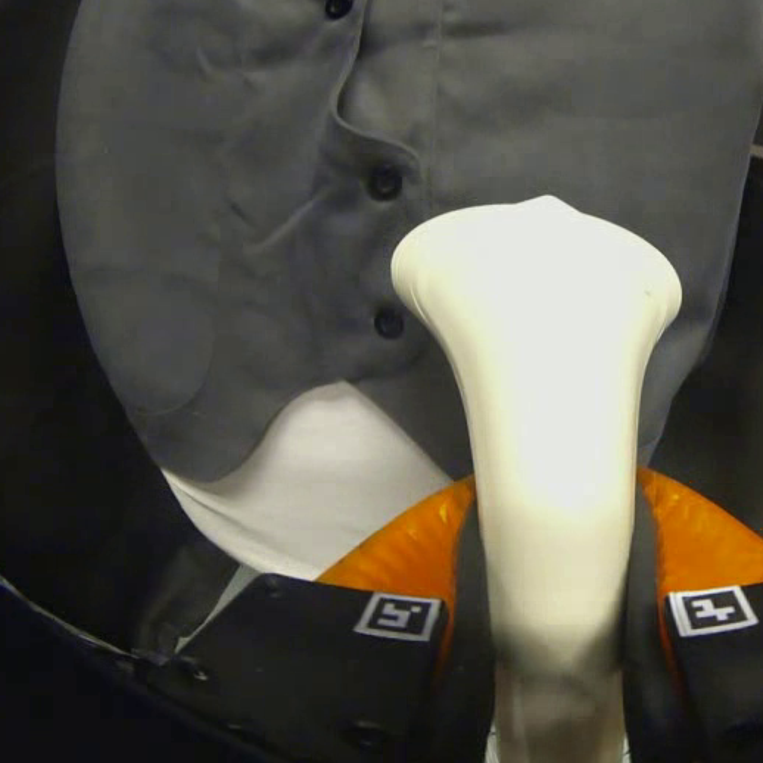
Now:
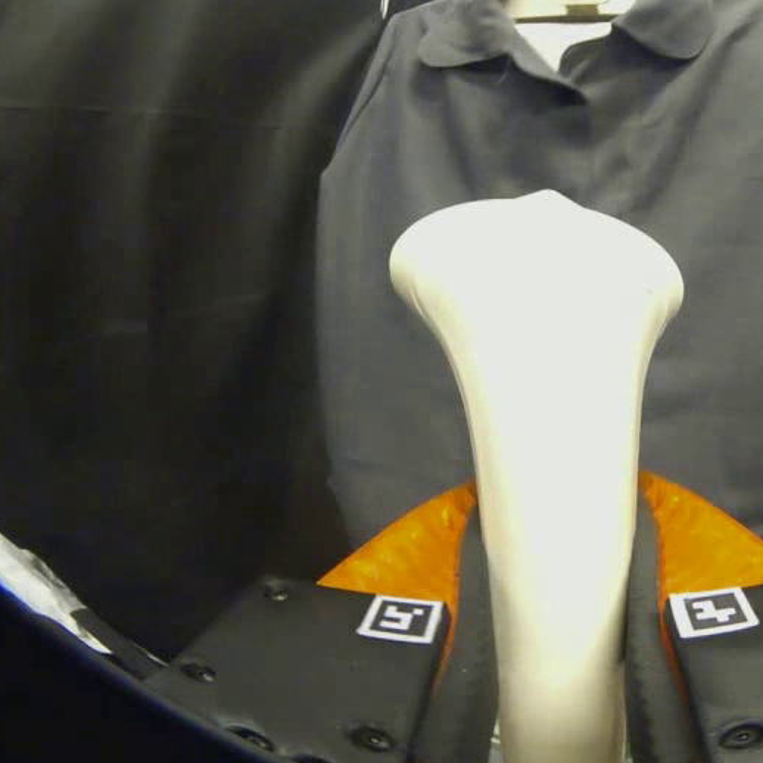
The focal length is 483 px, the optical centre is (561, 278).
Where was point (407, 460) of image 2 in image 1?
[173, 277]
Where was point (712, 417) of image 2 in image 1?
[602, 155]
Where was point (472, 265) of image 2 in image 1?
moved
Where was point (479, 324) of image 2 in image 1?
moved
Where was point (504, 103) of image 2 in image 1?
out of view
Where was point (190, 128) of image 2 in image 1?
out of view
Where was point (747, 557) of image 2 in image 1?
on the gripper
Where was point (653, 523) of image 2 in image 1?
on the gripper
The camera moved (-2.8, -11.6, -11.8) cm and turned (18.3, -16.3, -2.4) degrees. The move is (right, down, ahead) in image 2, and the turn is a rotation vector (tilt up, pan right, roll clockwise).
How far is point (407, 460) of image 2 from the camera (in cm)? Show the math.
Same point in image 1: (173, 277)
Lens distortion: too large to triangulate
Estimated depth ≈ 38.8 cm
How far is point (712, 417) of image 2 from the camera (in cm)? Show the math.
Same point in image 1: (602, 155)
Lens distortion: too large to triangulate
Estimated depth ≈ 34.4 cm
